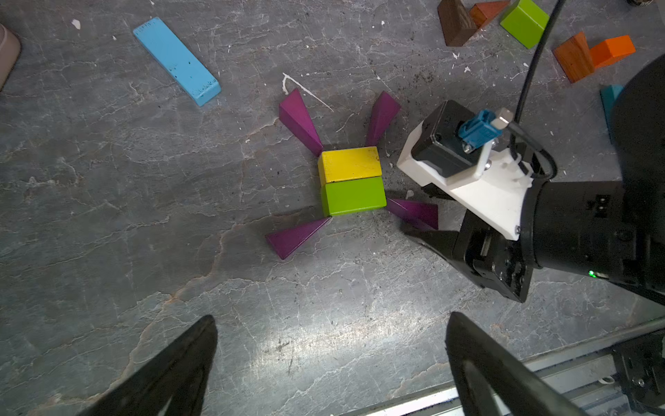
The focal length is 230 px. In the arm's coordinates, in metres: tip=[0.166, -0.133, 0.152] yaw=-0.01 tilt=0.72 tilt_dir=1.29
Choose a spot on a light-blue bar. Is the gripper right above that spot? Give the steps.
Light-blue bar: pixel (162, 44)
Where the gripper would land: (299, 286)
Offset right in the picture ≈ -0.140 m
Offset up in the picture ≈ 0.216 m
Picture right, in the arm's axes = (cos(yaw), sin(yaw)) = (cos(-0.01), sin(-0.01)) = (1.000, -0.010)
Picture up, in the arm's axes = (-sin(yaw), cos(yaw)) = (0.010, 1.000)
Move = offset right × picture right + offset up × picture up = -0.140 × (1.000, -0.010) + 0.216 × (0.010, 1.000) = (-0.138, 0.217) m
Goal = tip + move = (0.166, -0.133) + (-0.138, 0.217) = (0.028, 0.084) m
Distance to move = √((-0.138)² + 0.217²) = 0.257 m
Lined up (within 0.02 m)? 0.257 ≥ 0.02, so no
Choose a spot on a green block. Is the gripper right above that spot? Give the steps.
Green block: pixel (347, 197)
Where the gripper would land: (299, 286)
Offset right in the picture ≈ 0.041 m
Offset up in the picture ≈ 0.079 m
Picture right, in the arm's axes = (cos(yaw), sin(yaw)) = (cos(-0.01), sin(-0.01)) = (1.000, -0.010)
Picture up, in the arm's axes = (-sin(yaw), cos(yaw)) = (0.010, 1.000)
Move = offset right × picture right + offset up × picture up = 0.041 × (1.000, -0.010) + 0.079 × (0.010, 1.000) = (0.042, 0.079) m
Goal = tip + move = (0.166, -0.133) + (0.042, 0.079) = (0.208, -0.054) m
Distance to move = √(0.042² + 0.079²) = 0.089 m
Lined up (within 0.02 m)? 0.089 ≥ 0.02, so no
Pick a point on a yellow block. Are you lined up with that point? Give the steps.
Yellow block: pixel (349, 163)
Where the gripper would land: (299, 286)
Offset right in the picture ≈ 0.043 m
Offset up in the picture ≈ 0.111 m
Picture right, in the arm's axes = (cos(yaw), sin(yaw)) = (cos(-0.01), sin(-0.01)) = (1.000, -0.010)
Picture up, in the arm's axes = (-sin(yaw), cos(yaw)) = (0.010, 1.000)
Move = offset right × picture right + offset up × picture up = 0.043 × (1.000, -0.010) + 0.111 × (0.010, 1.000) = (0.044, 0.111) m
Goal = tip + move = (0.166, -0.133) + (0.044, 0.111) = (0.210, -0.022) m
Distance to move = √(0.044² + 0.111²) = 0.119 m
Lined up (within 0.02 m)? 0.119 ≥ 0.02, so no
